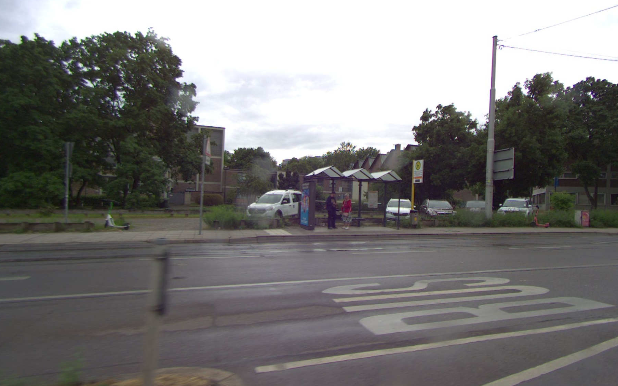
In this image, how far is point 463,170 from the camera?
34240 millimetres

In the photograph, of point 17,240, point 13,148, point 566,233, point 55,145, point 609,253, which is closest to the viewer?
point 609,253

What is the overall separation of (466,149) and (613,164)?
817 inches

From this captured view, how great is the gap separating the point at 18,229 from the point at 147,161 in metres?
19.3

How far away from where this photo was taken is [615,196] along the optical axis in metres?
52.5

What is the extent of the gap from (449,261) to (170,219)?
15.8 m

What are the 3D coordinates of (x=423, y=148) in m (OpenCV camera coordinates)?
(11.85, -4.41, 34.59)

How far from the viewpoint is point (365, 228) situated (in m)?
15.4

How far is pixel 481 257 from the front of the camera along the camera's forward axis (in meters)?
9.06

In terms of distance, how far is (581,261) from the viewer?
8.54 m

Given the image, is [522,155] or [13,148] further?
[13,148]

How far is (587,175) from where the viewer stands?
38785 millimetres

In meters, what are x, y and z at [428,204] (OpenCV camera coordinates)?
(7.37, 0.70, 20.66)

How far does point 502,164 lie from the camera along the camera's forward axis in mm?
18561

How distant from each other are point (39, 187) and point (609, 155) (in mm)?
57864

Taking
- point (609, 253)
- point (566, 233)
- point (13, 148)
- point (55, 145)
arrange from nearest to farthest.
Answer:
point (609, 253), point (566, 233), point (55, 145), point (13, 148)

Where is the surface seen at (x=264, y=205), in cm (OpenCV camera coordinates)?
(-224, 62, 1704)

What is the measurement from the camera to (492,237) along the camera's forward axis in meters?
14.0

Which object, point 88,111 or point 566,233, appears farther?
point 88,111

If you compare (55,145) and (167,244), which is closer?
(167,244)

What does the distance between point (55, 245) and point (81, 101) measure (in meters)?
26.5

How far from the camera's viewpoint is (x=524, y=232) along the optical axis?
1632cm

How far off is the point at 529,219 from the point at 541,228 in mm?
2170
